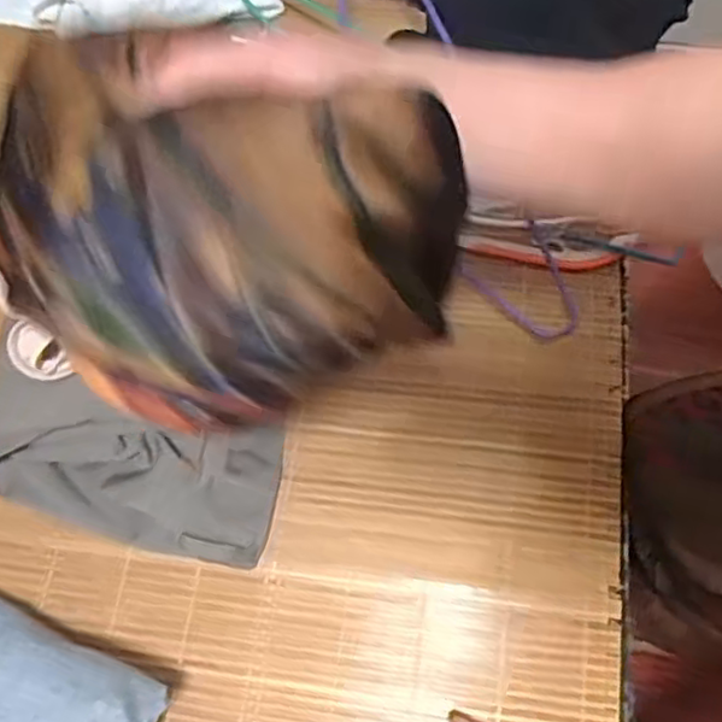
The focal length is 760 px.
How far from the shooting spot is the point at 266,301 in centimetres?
28.3

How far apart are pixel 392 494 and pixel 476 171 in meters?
0.26

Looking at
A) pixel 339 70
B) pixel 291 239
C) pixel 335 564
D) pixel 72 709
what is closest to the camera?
pixel 291 239

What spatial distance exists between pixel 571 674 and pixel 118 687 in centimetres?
26.9

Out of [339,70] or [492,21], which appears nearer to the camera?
[339,70]

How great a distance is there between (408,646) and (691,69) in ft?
1.18

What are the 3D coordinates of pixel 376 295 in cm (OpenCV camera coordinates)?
(0.6, -2.3, 27.1)

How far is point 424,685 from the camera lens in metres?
0.47

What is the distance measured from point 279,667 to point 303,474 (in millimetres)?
124

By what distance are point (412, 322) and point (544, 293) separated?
31.4 centimetres

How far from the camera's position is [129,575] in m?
0.51

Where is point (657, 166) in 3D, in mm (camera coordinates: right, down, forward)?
(122, -80, 317)

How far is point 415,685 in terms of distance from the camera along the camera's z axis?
47.4 centimetres

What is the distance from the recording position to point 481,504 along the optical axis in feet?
1.69

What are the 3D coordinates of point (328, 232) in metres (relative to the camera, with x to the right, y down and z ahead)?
(-0.011, -0.045, 0.263)

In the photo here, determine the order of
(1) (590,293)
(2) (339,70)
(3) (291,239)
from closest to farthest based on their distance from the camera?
(3) (291,239)
(2) (339,70)
(1) (590,293)

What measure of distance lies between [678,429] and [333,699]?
27.5 cm

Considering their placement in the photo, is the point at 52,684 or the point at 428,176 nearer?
the point at 428,176

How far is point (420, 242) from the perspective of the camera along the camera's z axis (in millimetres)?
282

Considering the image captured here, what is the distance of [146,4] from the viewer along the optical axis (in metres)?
0.68

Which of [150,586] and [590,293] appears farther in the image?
[590,293]

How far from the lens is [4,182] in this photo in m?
0.32

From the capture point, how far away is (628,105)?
0.31 metres
